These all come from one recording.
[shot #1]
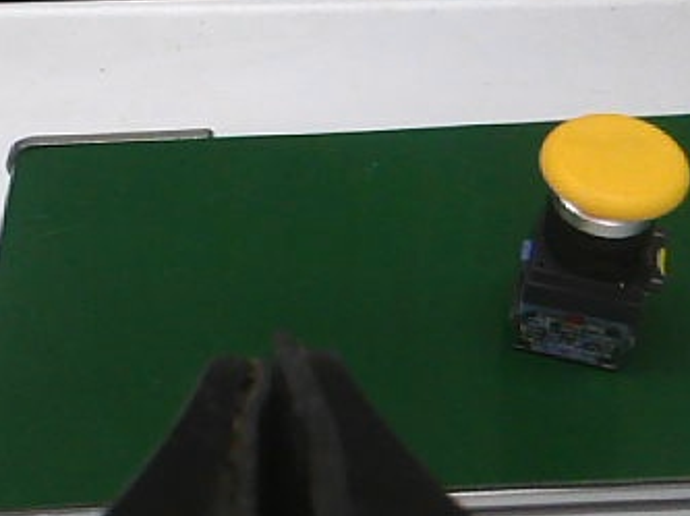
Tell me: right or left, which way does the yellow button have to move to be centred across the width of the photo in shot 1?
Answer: left
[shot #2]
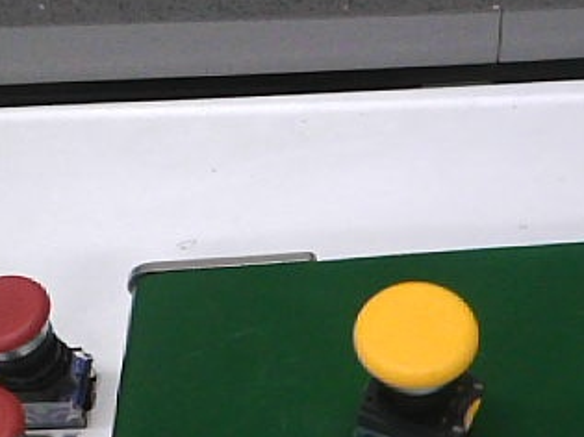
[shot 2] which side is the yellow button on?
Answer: right
